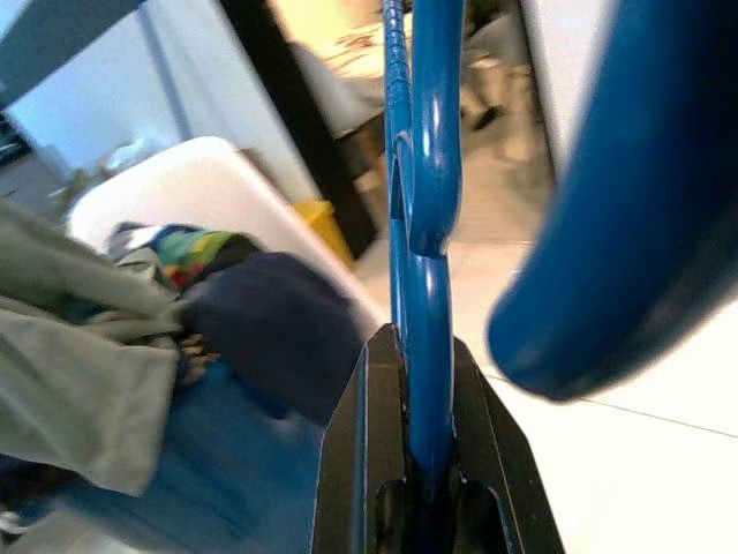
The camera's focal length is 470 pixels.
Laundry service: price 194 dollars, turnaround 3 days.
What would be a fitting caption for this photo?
A gripper's view of a room with a pile of clothes and a pale floor.

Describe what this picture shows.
Dark gripper jaws are around a glossy blue rod-like object, with a heap of clothes on the left, a pale tiled floor on the right and a blurry room behind.

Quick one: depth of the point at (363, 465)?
~6.7 centimetres

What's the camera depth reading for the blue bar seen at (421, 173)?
~6.1 centimetres

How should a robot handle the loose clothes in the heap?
It should pinch one garment at a time and lift it slowly so the others don't get dragged along.

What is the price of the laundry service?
The laundry service costs 194 dollars.

